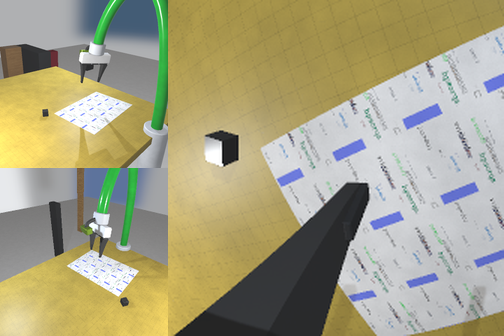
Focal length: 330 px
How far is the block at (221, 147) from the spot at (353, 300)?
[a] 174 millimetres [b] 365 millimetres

[a]

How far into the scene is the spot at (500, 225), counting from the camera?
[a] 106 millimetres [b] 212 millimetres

[b]

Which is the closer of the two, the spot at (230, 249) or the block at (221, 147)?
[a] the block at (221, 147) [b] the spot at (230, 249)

[a]

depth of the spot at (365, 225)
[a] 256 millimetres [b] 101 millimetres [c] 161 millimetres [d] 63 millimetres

[a]

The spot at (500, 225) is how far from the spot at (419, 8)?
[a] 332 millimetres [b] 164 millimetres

[b]

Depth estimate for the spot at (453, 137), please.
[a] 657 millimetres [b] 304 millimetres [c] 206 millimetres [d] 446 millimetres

[c]

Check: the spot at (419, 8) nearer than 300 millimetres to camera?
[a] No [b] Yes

[b]

